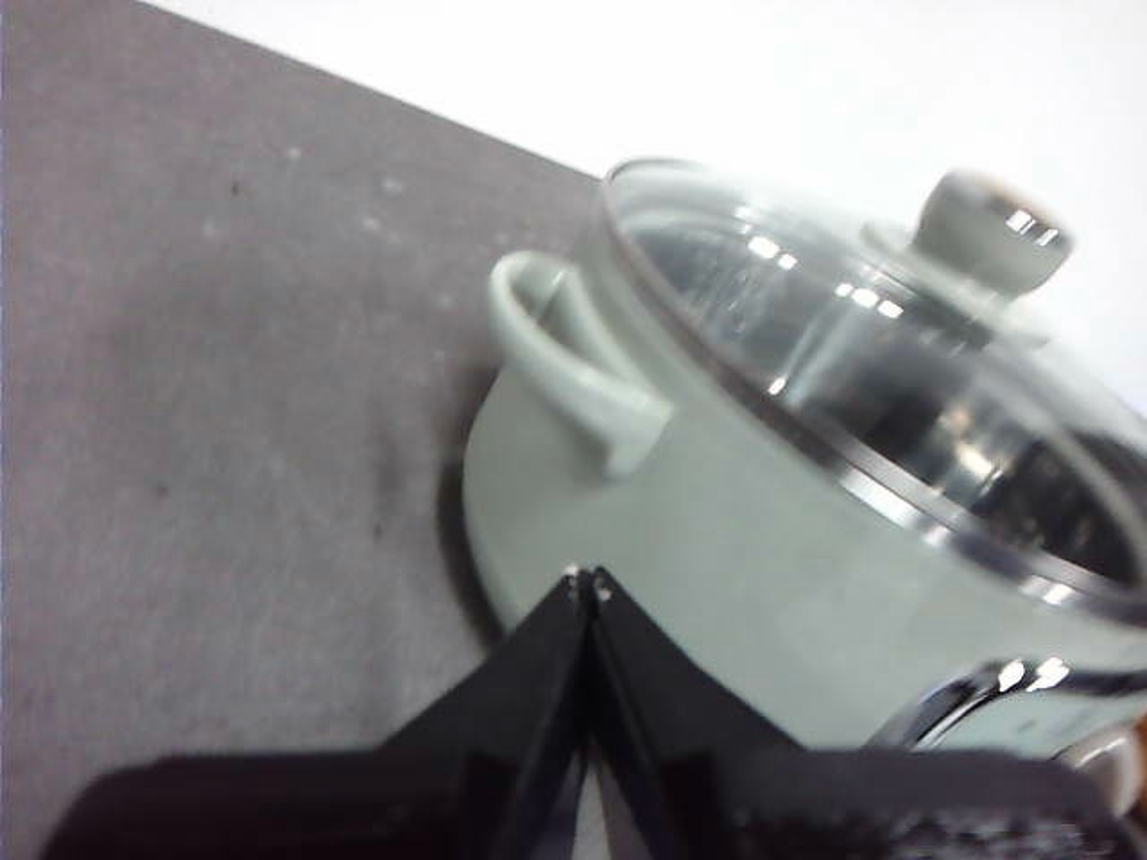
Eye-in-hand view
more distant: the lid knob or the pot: the lid knob
